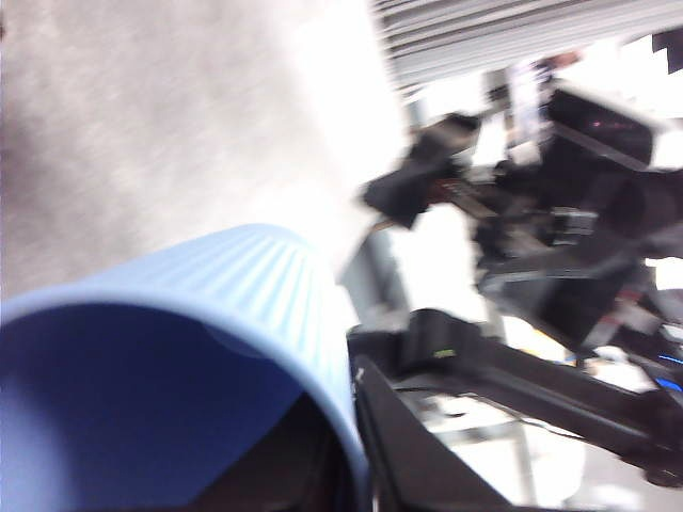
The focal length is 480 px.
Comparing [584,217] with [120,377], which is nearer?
[120,377]

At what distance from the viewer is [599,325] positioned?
26.3 cm

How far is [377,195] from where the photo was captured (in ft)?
1.075

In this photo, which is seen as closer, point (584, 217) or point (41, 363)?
point (41, 363)

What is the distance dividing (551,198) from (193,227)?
0.234m

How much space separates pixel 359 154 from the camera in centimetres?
63.5

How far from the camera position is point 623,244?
0.245m

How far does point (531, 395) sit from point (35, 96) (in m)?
0.432

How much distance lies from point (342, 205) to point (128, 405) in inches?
17.98

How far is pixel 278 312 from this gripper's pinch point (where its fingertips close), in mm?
43

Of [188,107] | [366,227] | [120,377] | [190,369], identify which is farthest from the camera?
[366,227]

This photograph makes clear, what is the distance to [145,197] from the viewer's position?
0.307m

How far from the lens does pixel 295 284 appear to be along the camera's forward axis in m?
0.115

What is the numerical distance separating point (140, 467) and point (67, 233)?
6.95 inches

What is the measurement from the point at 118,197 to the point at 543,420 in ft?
1.319

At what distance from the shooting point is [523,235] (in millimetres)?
283

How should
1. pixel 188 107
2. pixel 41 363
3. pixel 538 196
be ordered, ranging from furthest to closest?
1. pixel 188 107
2. pixel 538 196
3. pixel 41 363

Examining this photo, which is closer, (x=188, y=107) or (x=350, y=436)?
(x=350, y=436)

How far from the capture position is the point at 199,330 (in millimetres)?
169

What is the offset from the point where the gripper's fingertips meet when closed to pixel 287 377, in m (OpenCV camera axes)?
(-0.023, 0.012, 0.045)

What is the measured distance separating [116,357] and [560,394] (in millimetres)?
411

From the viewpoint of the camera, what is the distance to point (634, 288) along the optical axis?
254mm

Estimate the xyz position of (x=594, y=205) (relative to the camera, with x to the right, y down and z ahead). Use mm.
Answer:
(129, -27, 256)

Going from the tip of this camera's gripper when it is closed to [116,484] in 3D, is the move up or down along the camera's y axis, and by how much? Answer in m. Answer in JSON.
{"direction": "down", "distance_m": 0.026}

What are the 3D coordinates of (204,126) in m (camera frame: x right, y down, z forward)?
(-0.108, -0.097, 0.362)

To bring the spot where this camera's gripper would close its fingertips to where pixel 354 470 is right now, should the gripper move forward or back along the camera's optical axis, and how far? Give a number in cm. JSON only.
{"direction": "back", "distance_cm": 4.4}

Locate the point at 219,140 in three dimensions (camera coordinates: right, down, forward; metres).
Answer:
(-0.101, -0.090, 0.377)
